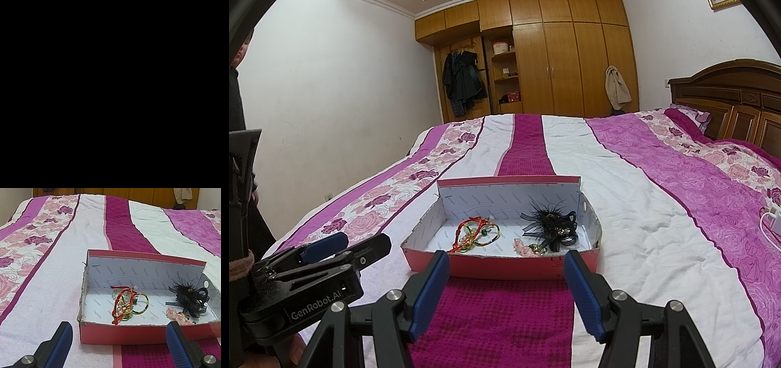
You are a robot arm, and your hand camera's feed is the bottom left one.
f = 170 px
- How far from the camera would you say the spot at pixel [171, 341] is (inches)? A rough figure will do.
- 4 in.
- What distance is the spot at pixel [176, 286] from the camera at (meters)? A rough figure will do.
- 0.35 m.
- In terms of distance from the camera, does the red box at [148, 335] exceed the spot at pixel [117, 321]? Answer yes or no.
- No.
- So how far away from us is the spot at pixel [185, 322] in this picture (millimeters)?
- 284 mm.
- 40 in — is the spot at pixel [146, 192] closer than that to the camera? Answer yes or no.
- No.
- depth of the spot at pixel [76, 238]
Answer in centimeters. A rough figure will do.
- 67 cm.
